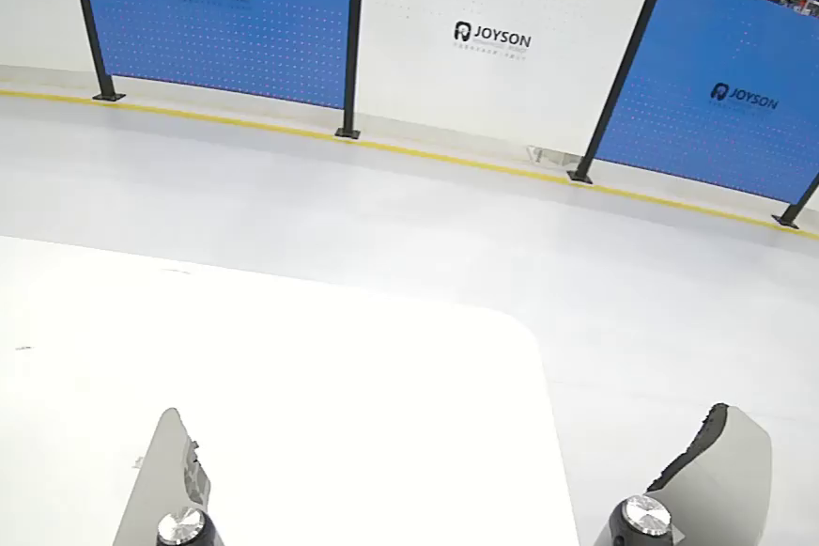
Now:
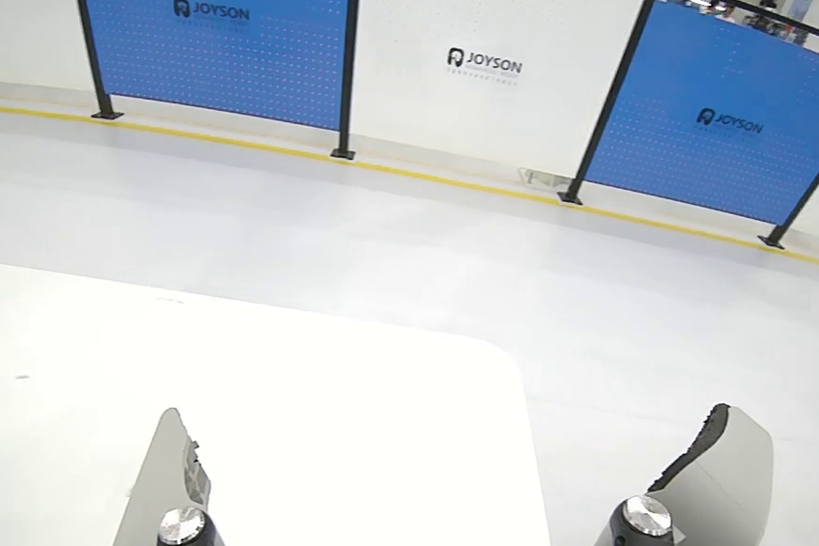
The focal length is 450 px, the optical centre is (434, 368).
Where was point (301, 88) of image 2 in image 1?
[305, 66]
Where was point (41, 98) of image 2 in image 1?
[42, 80]
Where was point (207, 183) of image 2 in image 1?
[210, 164]
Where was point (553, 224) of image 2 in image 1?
[562, 203]
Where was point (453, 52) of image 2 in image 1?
[459, 26]
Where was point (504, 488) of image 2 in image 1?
[525, 461]
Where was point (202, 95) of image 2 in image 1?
[204, 74]
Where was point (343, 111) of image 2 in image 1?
[347, 89]
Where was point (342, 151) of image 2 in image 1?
[347, 131]
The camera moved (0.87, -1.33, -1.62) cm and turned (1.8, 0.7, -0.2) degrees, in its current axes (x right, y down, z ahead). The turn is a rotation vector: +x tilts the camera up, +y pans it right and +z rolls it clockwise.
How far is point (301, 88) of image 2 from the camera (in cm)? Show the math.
Match in image 1: (305, 66)
Lens distortion: small
Corrected for the turn = (305, 66) rotated by (-1.8, -0.7, 0.2) degrees = (303, 85)
Parallax in y = 85 - 88 = -3 px, too small to triangulate
Estimated depth ≈ 222.1 cm
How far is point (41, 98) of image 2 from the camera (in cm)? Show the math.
Match in image 1: (42, 80)
Lens distortion: too large to triangulate
Estimated depth ≈ 232.5 cm
